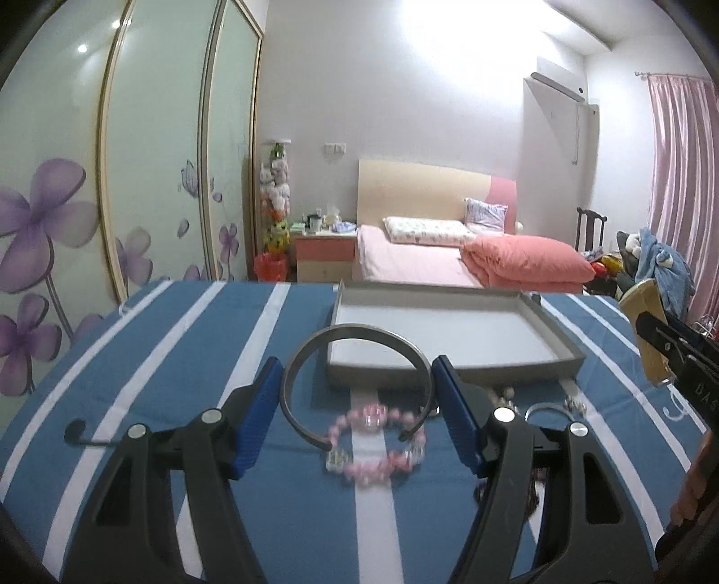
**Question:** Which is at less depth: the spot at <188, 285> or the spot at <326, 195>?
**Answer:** the spot at <188, 285>

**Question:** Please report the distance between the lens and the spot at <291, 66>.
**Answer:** 167.7 centimetres

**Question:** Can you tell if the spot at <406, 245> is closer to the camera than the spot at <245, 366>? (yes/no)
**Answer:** no

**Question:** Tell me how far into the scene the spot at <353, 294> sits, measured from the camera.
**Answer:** 43.6 centimetres

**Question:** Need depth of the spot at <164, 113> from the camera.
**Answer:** 77.3 centimetres

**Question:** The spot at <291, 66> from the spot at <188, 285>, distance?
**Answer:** 224.5 centimetres

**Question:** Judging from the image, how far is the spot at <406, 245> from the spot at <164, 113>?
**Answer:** 163.1 centimetres

